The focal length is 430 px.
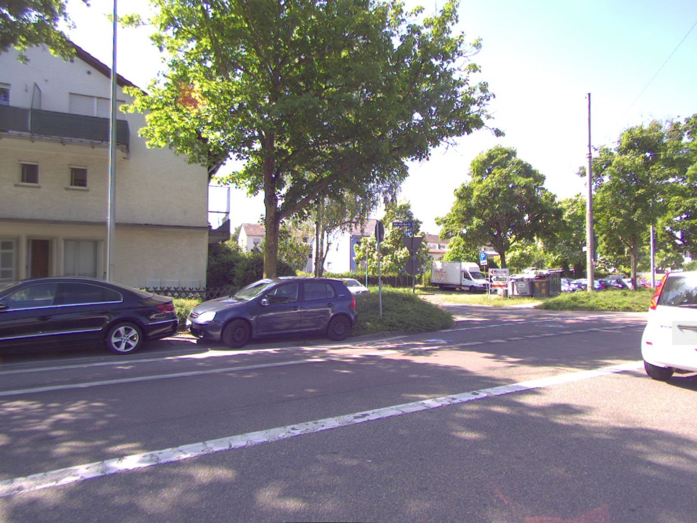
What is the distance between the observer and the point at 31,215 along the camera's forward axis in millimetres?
15513

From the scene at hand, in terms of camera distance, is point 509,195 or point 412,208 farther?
point 412,208

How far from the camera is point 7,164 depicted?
50.0 feet

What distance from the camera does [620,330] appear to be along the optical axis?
11505 mm

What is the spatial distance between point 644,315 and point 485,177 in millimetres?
21831

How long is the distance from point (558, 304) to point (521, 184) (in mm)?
7889

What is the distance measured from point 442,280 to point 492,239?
1696 centimetres

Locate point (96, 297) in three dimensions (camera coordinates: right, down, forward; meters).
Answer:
(-4.78, 0.66, 7.89)

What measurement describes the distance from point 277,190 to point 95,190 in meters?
8.06

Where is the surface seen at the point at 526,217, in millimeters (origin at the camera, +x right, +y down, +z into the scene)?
(12237, -2893, 30150)

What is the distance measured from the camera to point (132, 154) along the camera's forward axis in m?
17.0

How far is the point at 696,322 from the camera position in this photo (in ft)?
18.2

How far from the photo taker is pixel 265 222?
13.0 m

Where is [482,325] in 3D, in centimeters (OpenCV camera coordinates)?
(391, 182, 1276)

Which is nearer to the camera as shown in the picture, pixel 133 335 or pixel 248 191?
pixel 133 335

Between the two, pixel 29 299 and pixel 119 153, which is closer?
pixel 29 299

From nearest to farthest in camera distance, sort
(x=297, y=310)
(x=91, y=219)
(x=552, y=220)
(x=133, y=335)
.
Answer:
(x=133, y=335) < (x=297, y=310) < (x=91, y=219) < (x=552, y=220)

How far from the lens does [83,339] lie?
7.75 metres

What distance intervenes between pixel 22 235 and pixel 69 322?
35.2ft

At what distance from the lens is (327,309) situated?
10.3 meters

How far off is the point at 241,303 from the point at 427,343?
4.14 meters

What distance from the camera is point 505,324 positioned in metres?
12.8

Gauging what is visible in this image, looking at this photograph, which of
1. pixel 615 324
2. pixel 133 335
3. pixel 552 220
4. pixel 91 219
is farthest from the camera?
pixel 552 220
